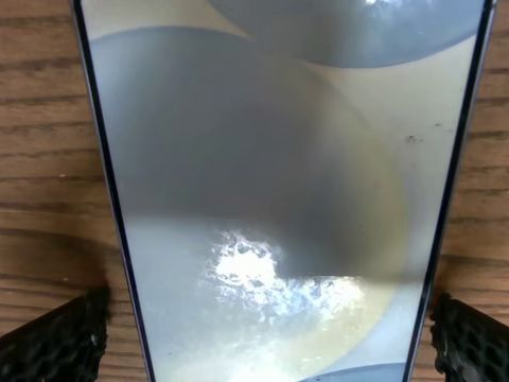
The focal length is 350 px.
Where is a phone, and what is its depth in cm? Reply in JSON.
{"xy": [283, 106], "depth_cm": 7.1}
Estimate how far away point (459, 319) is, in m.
0.09
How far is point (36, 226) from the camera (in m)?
0.09
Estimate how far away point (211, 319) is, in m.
0.09
